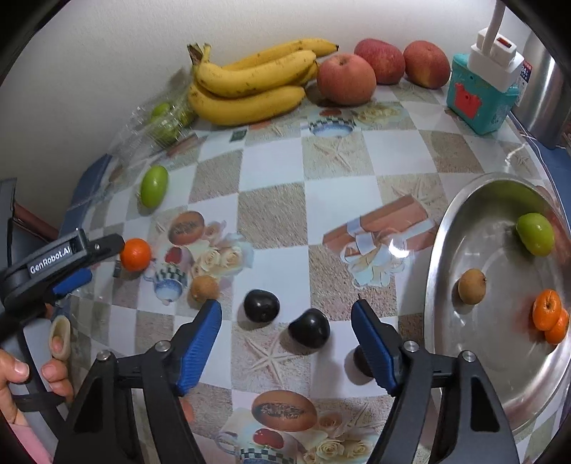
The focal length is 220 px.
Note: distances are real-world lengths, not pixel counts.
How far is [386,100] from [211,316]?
300 mm

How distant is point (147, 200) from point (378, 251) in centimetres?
25.7

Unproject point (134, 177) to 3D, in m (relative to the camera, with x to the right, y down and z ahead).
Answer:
(-0.257, -0.117, 0.298)

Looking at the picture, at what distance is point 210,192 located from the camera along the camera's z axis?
22.7 centimetres

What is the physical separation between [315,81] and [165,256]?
31.7 cm

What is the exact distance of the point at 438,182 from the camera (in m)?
0.16

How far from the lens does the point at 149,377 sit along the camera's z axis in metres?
0.05

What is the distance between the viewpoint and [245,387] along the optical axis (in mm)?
152

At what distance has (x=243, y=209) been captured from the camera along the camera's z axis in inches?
8.13

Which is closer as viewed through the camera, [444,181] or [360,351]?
[360,351]

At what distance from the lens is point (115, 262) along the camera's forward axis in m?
0.24

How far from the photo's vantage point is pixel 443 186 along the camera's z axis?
0.525 feet

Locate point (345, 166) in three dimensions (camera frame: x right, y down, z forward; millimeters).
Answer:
(58, -74, 192)

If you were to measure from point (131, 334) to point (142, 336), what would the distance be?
0.02m

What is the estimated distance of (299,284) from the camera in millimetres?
170

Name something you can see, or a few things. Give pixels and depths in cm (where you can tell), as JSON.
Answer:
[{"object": "steel tray", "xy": [510, 381]}, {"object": "brown longan", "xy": [204, 288], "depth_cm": 16.9}, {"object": "teal toy box", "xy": [480, 95]}, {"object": "green fruit", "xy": [535, 234]}]

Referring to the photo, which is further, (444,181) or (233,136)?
(233,136)

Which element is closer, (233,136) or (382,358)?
(382,358)
